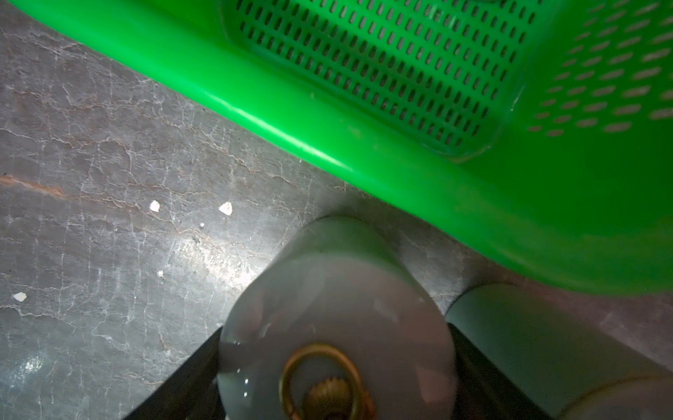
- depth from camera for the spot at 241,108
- 6.2 cm
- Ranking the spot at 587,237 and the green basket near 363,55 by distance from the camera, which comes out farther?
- The green basket near 363,55
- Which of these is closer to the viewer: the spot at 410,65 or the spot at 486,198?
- The spot at 486,198
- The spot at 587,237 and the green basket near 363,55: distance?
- 14.0 cm
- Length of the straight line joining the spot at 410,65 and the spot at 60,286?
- 27.9 cm
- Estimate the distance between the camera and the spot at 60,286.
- 16.7 cm
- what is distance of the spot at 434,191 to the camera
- 6.2 cm
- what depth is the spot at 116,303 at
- 16.7 cm
